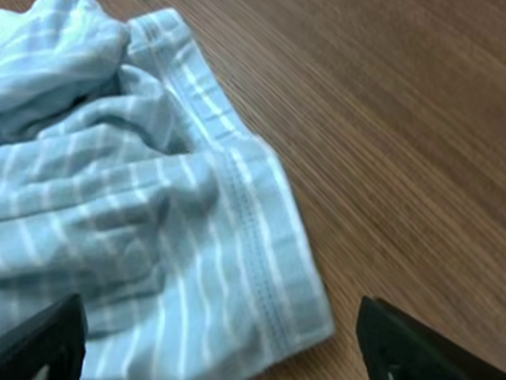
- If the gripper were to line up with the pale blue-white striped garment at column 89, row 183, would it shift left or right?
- For alignment with the pale blue-white striped garment at column 89, row 183, the direction of travel is left.
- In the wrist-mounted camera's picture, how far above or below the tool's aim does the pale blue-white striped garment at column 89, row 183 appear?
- According to the wrist camera, the pale blue-white striped garment at column 89, row 183 sits relative to the claw's center line at 2.1cm up.
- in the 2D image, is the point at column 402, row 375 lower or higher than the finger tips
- In the 2D image, the point at column 402, row 375 appears lower than the finger tips.
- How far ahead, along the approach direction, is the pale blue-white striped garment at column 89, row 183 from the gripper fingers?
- Moving straight along its axis, the tool tip reaches the level of the pale blue-white striped garment at column 89, row 183 after 3.9cm.
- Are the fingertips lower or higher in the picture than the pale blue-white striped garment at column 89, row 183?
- The fingertips are lower in the picture.
